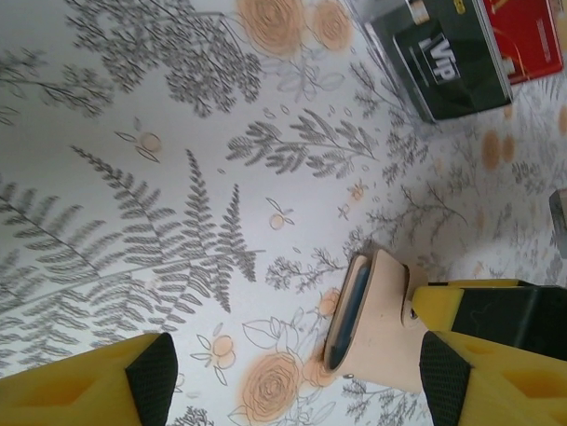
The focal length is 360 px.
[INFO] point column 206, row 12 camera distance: 15.9 cm
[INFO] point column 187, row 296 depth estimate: 16.3 cm
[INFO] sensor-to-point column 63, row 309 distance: 13.4 cm
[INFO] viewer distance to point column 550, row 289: 18.2 cm
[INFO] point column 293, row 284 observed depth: 20.0 cm
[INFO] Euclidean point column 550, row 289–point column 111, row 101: 22.4 cm
